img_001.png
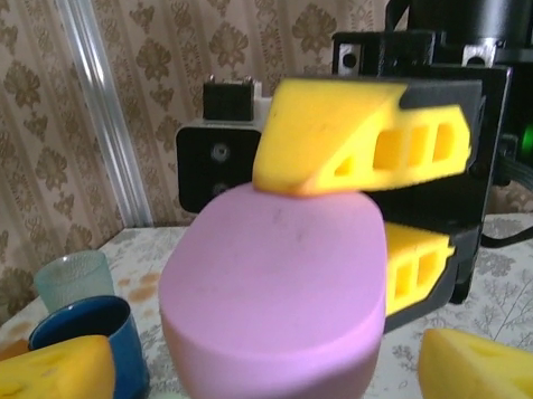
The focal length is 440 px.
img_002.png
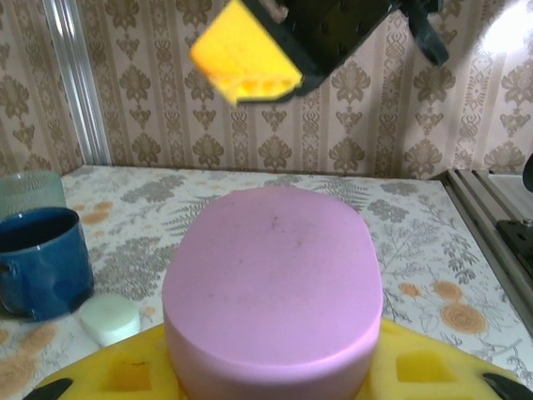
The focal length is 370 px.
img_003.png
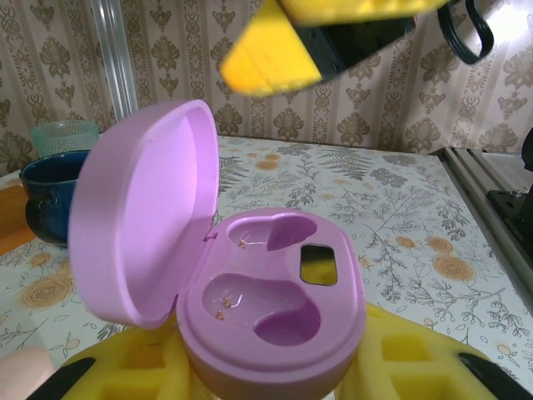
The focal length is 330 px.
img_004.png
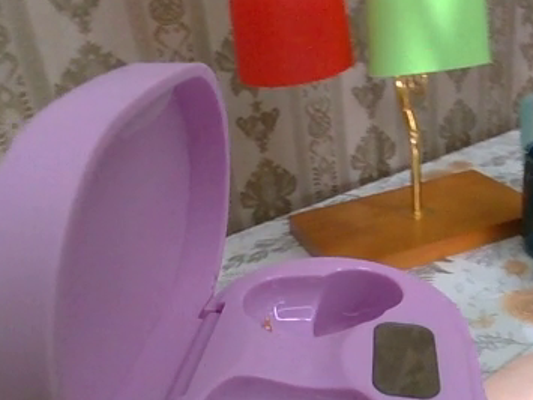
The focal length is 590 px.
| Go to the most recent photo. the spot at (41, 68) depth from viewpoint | 0.474 m |
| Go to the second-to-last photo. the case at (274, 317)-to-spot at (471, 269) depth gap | 0.265 m |
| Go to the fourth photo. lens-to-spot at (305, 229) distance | 0.531 m |
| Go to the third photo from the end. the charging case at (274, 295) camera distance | 0.057 m |
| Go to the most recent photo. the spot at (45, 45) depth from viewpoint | 0.471 m |
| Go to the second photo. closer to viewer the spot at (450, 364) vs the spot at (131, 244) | the spot at (450, 364) |
